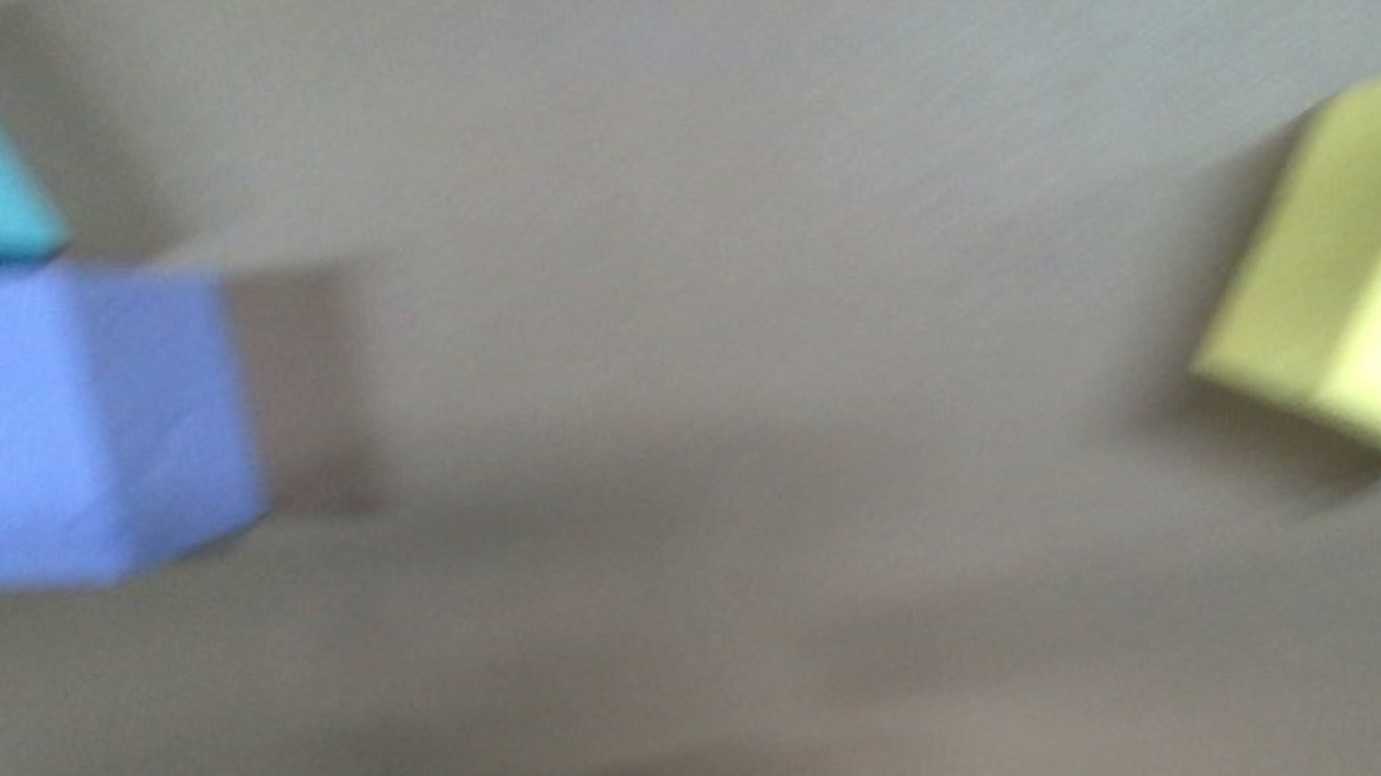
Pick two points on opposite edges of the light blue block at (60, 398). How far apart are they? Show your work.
True size ~ 6.3 cm
Edges: (51, 267), (73, 582)
Size in the image = sqrt((73 - 51)**2 + (582 - 267)**2) = 316 px
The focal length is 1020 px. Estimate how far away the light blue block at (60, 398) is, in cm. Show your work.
Distance from the camera = focal length * true size / size in the image = 1020 * 6.3 / 316 = 20.3 cm
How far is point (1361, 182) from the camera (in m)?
0.20
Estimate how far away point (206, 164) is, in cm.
24.2
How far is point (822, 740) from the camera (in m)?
0.27
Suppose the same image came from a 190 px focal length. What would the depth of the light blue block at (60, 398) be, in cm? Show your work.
Distance from the camera = focal length * true size / size in the image = 190 * 6.3 / 316 = 3.8 cm
